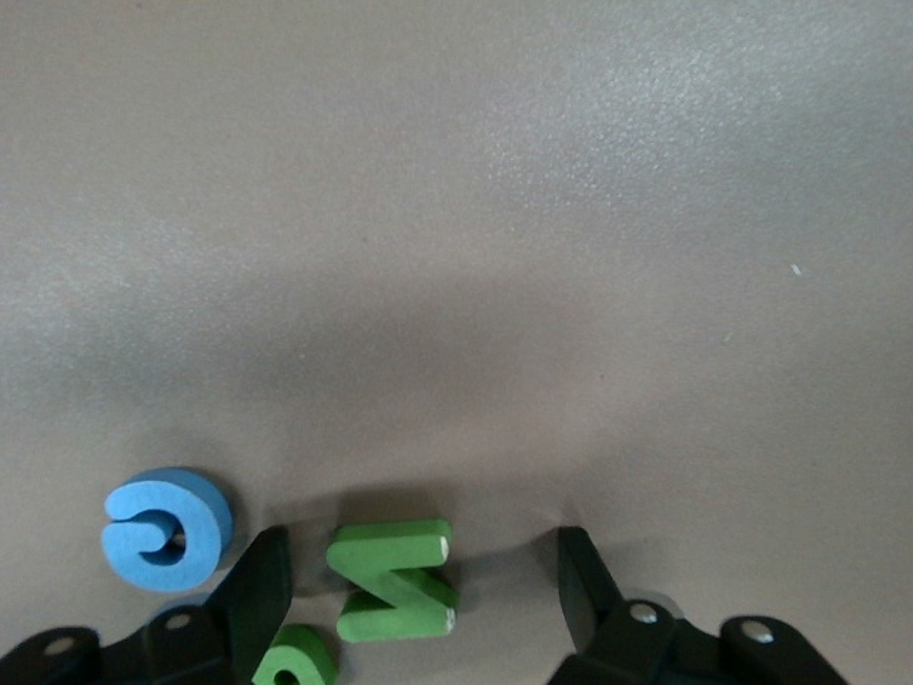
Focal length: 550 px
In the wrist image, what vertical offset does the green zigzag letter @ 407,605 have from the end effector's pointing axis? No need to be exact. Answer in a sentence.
The gripper's vertical error to the green zigzag letter @ 407,605, expressed in its own frame, is 7 mm down.
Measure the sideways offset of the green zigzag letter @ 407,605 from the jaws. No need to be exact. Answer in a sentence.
The left/right displacement of the green zigzag letter @ 407,605 relative to the tool tip is 3 mm to the left.
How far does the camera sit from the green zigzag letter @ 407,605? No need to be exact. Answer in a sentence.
The distance from the camera to the green zigzag letter @ 407,605 is 145 mm.
